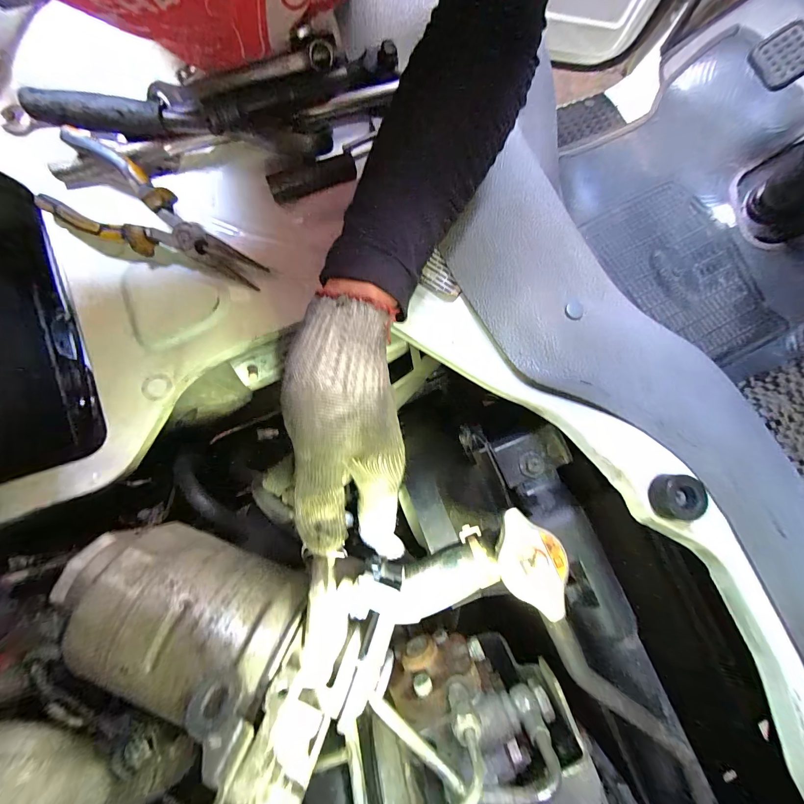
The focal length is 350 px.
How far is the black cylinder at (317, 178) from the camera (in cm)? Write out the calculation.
Opposite edges: (271, 192), (356, 164)
Physical size across the line of sight ≈ 8.0 cm
Apparent size = √((356 − 271)² + (192 − 164)²) = 89 px
Distance from the camera = focal length × physical size ÷ apparent size = 350 × 8.0 ÷ 89 = 31.5 cm
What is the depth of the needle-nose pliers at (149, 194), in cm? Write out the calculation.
Opposite edges: (60, 137), (268, 268)
Physical size across the line of sight ≈ 19.9 cm
Apparent size = √((268 − 60)² + (268 − 137)²) = 246 px
Distance from the camera = focal length × physical size ÷ apparent size = 350 × 19.9 ÷ 246 = 28.3 cm
